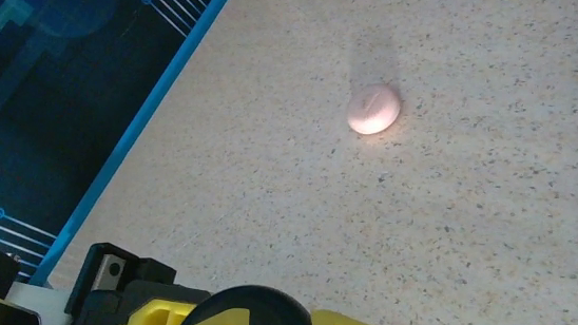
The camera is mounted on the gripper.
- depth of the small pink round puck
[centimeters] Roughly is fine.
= 36
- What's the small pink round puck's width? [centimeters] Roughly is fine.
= 5
